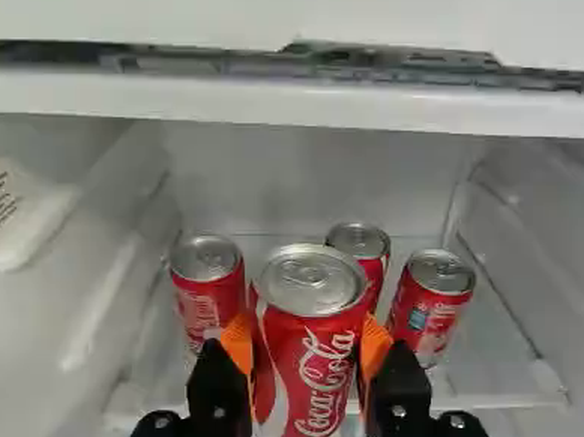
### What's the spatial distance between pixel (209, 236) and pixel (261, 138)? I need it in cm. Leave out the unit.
17.0

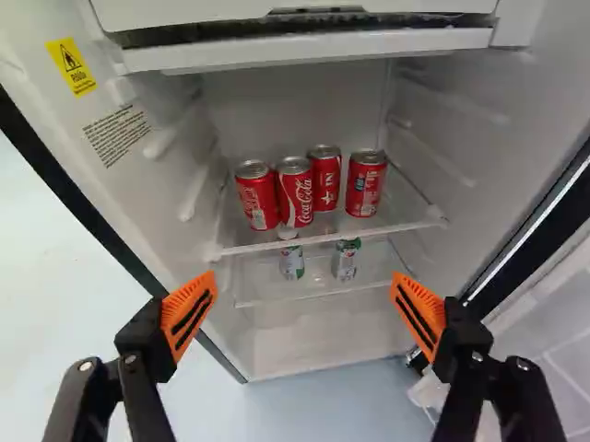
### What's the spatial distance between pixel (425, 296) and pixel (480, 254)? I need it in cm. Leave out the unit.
24.7

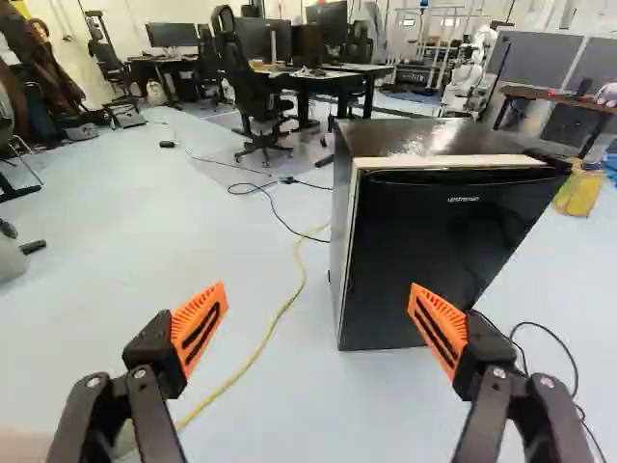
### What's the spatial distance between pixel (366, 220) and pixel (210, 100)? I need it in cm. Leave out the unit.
612.1

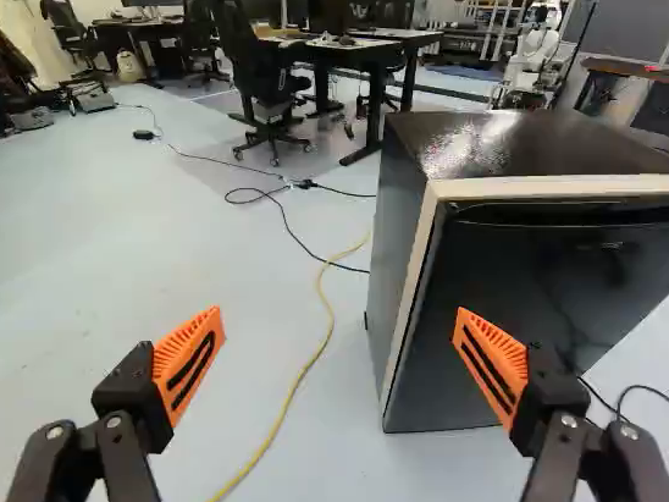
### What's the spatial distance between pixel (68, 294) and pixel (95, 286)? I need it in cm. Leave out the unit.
10.7

